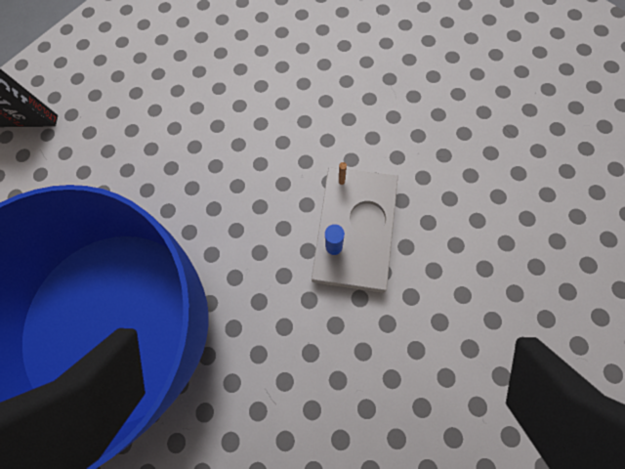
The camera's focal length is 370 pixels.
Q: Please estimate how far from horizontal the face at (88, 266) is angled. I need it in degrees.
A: Approx. 0 degrees.
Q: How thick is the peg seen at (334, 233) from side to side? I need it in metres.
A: Approx. 0.01m.
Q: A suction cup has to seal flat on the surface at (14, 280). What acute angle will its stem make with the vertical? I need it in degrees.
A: Approx. 78 degrees.
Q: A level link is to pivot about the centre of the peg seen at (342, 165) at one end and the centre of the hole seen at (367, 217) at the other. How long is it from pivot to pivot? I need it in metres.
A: Approx. 0.03m.
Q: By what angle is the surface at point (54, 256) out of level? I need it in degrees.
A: Approx. 76 degrees.
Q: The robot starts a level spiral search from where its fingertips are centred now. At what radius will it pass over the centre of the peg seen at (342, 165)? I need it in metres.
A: Approx. 0.11m.
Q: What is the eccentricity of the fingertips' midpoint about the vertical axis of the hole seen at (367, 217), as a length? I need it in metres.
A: Approx. 0.09m.
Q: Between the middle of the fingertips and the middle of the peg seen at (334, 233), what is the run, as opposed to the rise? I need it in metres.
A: Approx. 0.07m.
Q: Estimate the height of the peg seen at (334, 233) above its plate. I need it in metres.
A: Approx. 0.03m.
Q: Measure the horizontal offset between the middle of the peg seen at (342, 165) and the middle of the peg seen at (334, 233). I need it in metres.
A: Approx. 0.05m.
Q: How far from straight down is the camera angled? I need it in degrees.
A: Approx. 15 degrees.
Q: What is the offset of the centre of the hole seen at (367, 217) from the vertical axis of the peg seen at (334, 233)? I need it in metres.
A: Approx. 0.03m.
